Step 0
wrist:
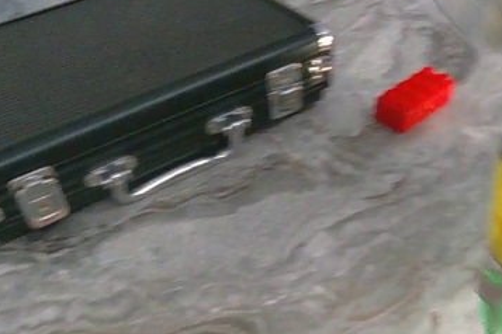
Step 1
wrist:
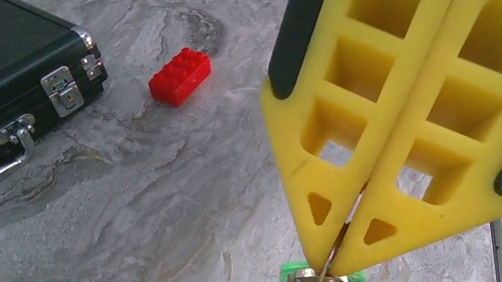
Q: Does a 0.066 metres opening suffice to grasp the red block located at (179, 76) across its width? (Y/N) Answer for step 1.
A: Y
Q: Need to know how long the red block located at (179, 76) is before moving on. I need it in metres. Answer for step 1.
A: 0.07 metres
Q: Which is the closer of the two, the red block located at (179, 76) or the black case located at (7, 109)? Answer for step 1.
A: the black case
